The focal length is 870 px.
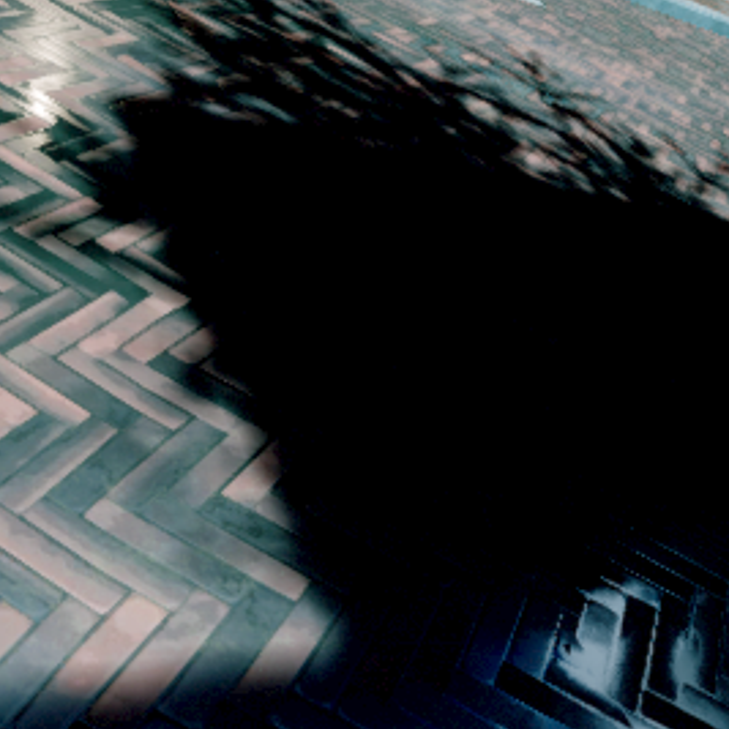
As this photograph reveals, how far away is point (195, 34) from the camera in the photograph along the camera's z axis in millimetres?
4322

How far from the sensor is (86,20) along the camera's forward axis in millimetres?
3967

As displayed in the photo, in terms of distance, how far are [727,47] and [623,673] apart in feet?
38.0

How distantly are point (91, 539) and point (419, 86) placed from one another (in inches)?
152

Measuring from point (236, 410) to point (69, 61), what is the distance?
203 cm

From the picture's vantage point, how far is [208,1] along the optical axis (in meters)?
4.85

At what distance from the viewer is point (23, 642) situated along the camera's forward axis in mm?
1408

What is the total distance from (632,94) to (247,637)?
250 inches

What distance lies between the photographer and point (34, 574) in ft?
5.02

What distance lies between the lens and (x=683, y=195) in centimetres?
515

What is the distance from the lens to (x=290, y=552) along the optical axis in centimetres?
177

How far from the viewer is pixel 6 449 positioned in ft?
5.79

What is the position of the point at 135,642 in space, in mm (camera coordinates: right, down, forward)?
(-394, 487, 1469)

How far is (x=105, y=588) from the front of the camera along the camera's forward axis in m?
1.55

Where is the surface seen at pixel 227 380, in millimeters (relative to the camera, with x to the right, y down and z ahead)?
(-331, 58, 2191)

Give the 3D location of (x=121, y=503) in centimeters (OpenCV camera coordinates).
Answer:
(-48, 29, 174)
